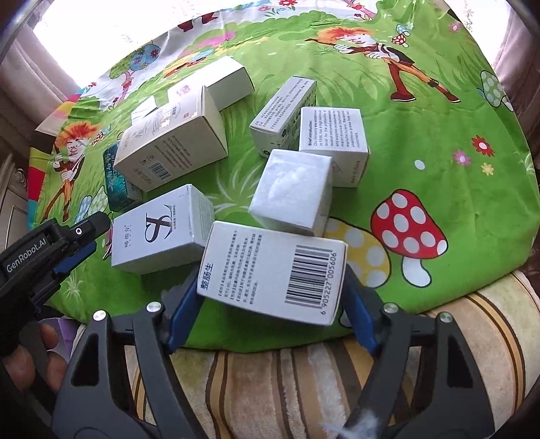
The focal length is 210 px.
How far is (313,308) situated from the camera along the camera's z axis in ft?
0.261

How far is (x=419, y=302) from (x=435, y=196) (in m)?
0.082

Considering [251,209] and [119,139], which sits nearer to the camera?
[251,209]

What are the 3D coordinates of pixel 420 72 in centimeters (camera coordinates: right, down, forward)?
(20.1, -18.8, 18.2)

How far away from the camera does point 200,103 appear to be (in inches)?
5.35

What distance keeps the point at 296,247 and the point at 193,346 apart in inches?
4.22

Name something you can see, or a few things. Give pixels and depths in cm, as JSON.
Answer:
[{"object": "plain cube", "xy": [292, 192], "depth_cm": 9.9}, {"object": "white barcoded box", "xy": [273, 272], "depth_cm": 8.8}, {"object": "text-covered box", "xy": [332, 135], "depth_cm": 11.2}, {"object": "striped cushion", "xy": [270, 378], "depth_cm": 8.5}, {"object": "white logo box", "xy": [159, 230], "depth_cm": 11.9}, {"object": "slim box", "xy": [284, 113], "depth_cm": 13.7}]

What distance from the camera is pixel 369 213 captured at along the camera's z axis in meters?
0.131

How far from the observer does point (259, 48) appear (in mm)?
267

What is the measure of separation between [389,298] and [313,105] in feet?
0.541

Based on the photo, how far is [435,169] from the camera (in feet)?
0.429

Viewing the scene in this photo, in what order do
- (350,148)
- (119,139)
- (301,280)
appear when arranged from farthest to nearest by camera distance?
(119,139) → (350,148) → (301,280)

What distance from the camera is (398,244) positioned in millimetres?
119

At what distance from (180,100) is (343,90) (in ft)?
0.528

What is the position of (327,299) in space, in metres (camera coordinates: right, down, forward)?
(0.023, 0.038, 0.080)

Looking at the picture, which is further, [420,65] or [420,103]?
[420,65]

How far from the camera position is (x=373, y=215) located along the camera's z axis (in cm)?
13.0

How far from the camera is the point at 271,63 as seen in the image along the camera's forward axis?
23.3 cm
